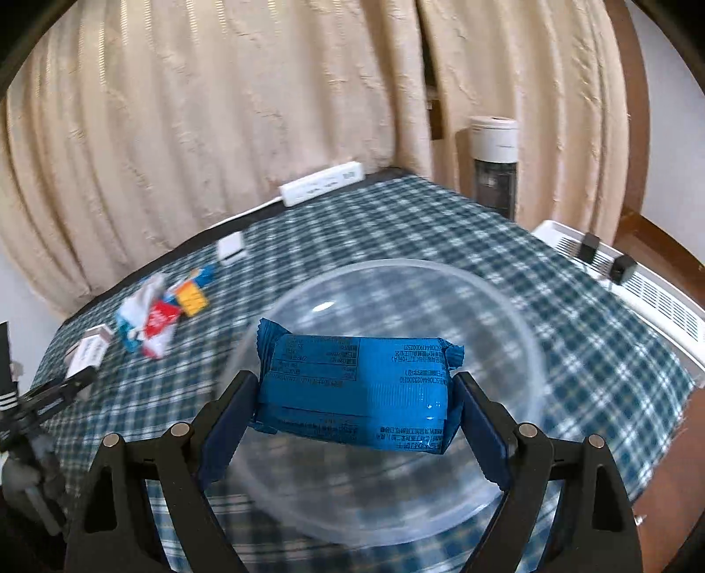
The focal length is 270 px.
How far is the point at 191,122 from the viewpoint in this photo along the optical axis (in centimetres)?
39.1

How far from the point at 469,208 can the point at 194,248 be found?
0.55 metres

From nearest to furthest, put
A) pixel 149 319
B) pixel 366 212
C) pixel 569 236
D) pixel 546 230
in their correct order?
pixel 149 319, pixel 366 212, pixel 569 236, pixel 546 230

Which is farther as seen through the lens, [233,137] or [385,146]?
[385,146]

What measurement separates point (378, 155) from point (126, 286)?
27.48 inches

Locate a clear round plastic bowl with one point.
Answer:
(507, 308)

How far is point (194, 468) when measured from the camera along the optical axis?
54 millimetres

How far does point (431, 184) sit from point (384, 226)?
0.19 metres

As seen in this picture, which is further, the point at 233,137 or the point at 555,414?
the point at 233,137

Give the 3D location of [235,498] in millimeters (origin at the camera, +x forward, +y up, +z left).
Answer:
(142, -143, 84)

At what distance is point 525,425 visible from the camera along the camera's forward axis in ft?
0.22

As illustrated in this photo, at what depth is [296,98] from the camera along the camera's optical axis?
17.34 inches

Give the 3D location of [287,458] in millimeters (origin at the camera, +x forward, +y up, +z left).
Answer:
(164, -112, 46)

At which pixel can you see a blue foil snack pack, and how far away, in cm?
[353, 388], 10.2 cm

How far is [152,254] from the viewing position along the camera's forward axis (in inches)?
21.52

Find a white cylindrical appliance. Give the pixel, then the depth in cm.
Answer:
(494,163), 49.9 cm

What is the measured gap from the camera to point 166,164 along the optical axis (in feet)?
1.40

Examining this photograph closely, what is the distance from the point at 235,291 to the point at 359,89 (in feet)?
1.61

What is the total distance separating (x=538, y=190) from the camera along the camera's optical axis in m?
0.68

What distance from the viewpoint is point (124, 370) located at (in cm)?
27.0
